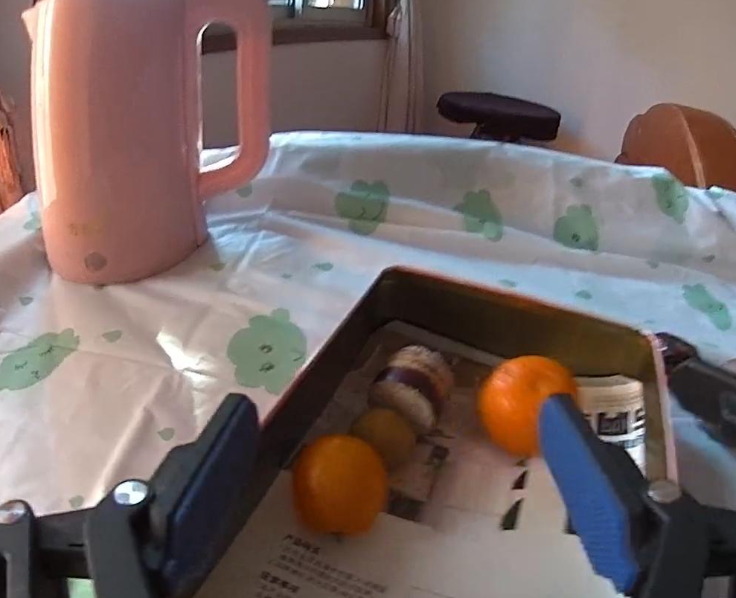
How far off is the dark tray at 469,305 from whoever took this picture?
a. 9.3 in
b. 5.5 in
a. 9.3 in
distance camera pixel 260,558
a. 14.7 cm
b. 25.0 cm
a. 14.7 cm
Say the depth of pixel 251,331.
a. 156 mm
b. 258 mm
b. 258 mm
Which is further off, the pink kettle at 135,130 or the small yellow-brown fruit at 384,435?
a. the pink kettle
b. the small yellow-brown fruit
a. the pink kettle
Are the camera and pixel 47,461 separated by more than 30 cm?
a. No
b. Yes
a. No
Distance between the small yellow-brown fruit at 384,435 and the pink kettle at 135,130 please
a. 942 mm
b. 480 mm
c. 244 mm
c. 244 mm
